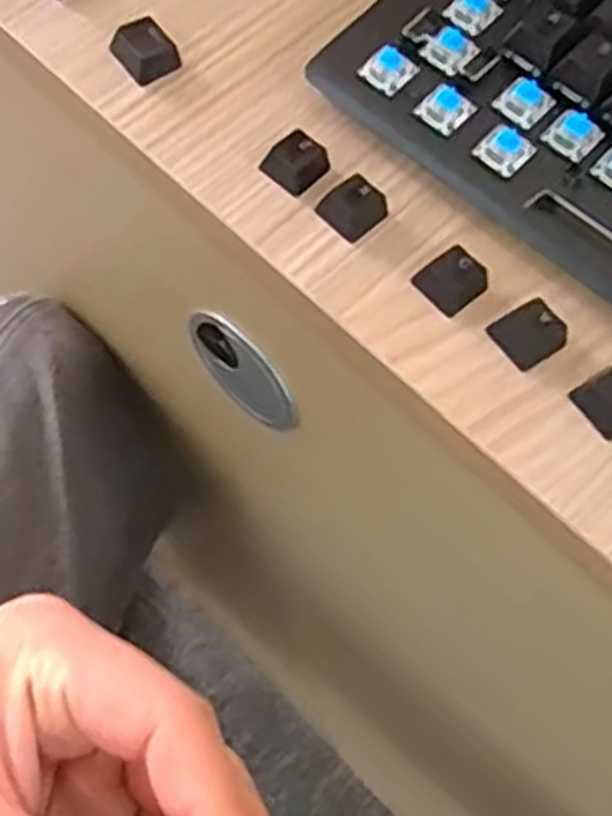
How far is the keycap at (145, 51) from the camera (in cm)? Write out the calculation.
Endpoints: (122, 24), (166, 77)
True span ≈ 2.4 cm
Span in pixels = √((166 − 122)² + (77 − 24)²) = 69 px
Focal length ≈ 930 px
Distance from the camera = focal length × true span / span in pixels = 930 × 2.4 / 69 = 32.3 cm
